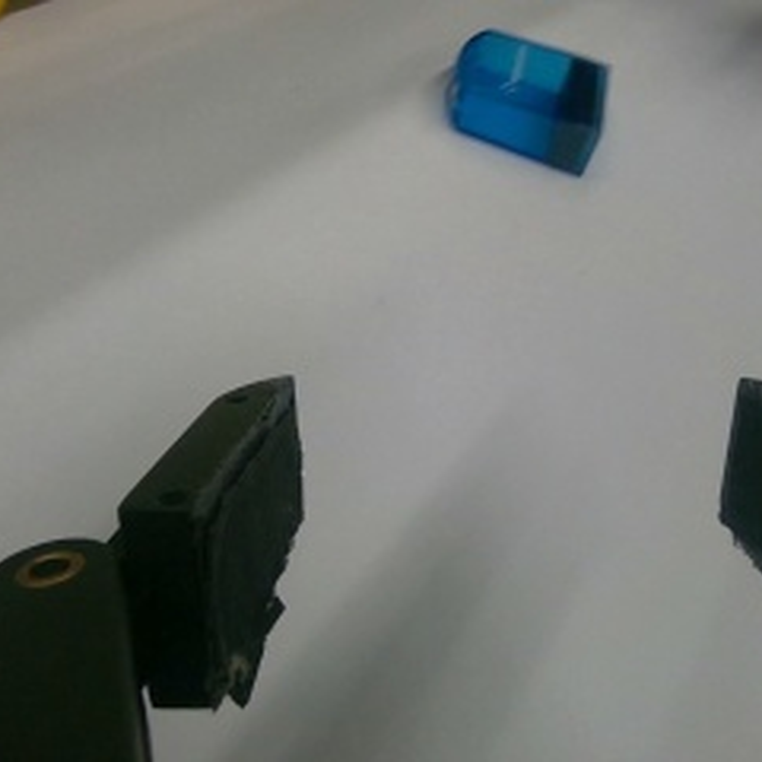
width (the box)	59 mm
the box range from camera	258 mm
